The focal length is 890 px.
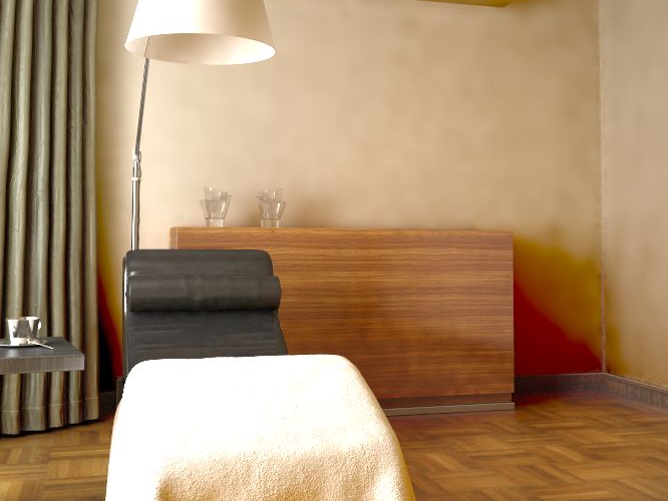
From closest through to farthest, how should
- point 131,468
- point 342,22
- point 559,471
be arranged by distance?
point 131,468, point 559,471, point 342,22

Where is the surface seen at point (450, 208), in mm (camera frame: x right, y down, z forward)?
(642, -230, 4850)

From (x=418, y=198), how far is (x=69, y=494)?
2.49 meters

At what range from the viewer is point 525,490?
305cm

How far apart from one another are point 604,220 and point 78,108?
2.96 metres

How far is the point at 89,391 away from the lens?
13.5ft

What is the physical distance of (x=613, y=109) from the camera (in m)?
4.97

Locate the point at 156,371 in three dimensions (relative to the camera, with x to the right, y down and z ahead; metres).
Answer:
(-0.45, 0.31, 2.32)

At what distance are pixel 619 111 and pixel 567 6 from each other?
2.28ft

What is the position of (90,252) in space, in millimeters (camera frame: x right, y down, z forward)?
(-1121, 4, 4123)

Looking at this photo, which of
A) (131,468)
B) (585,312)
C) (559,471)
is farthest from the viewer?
(585,312)

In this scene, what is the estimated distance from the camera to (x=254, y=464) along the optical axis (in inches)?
79.4

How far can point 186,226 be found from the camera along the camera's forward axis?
404cm

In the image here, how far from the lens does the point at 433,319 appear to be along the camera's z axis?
14.3 feet

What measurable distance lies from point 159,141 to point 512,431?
86.1 inches

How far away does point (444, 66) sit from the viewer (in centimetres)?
484

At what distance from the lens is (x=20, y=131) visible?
380 cm

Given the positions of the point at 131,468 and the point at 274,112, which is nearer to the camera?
the point at 131,468

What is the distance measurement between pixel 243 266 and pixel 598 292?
246 centimetres

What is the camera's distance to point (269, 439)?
6.83 feet

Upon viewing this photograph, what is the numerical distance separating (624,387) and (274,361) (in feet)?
10.1

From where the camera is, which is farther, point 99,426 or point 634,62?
point 634,62

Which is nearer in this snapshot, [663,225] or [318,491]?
[318,491]
